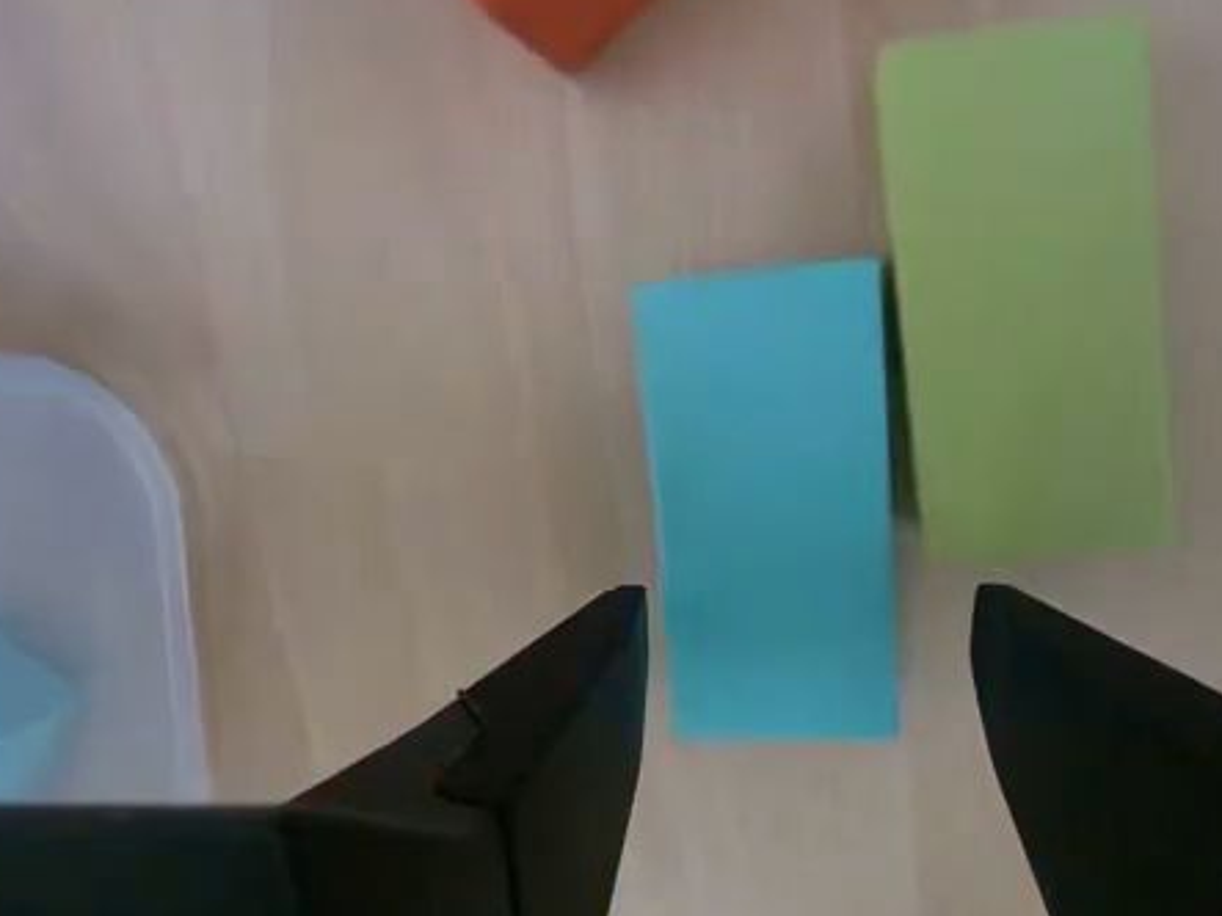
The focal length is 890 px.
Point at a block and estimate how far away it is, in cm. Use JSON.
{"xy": [1019, 155], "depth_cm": 10.1}
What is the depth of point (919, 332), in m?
0.106
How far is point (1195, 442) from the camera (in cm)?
12.6
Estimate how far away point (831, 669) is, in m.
0.112
